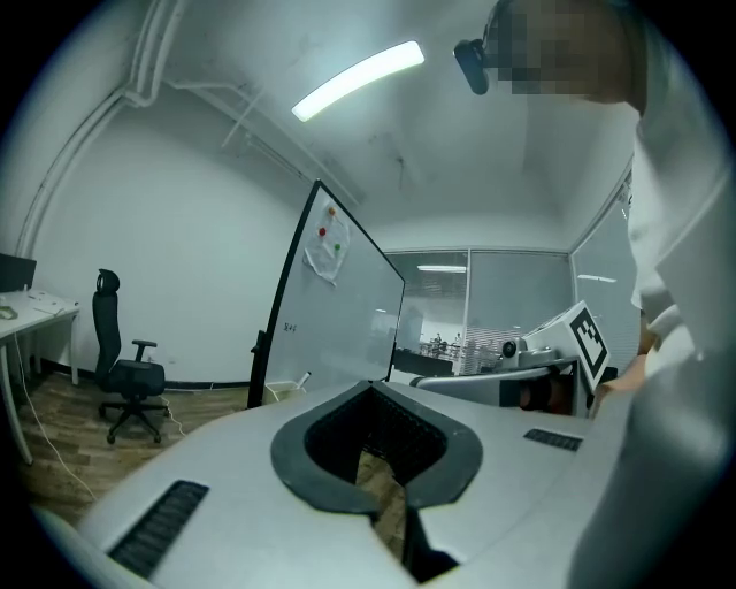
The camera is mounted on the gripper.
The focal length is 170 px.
**Tell me which of the point at 257,303 and the point at 481,272 is more distant from the lens.
a: the point at 481,272
b: the point at 257,303**
b

**Tell me which of the point at 216,376 and the point at 300,259 is more distant from the lens.
a: the point at 300,259
b: the point at 216,376**
b

**Say the depth of the point at 352,135.
a: 0.91 meters
b: 8.38 meters
c: 1.90 meters
d: 3.99 meters**
c

**What is the depth value of the point at 449,262?
a: 4.13 meters
b: 2.05 meters**
b

**Give me the depth of the point at 257,204.
a: 3.92 meters
b: 2.00 meters
c: 7.69 meters
d: 15.08 meters**
b

**How much distance lies between the point at 300,259 and the point at 257,303, point to point?
a: 3.04 meters
b: 2.10 meters**
b

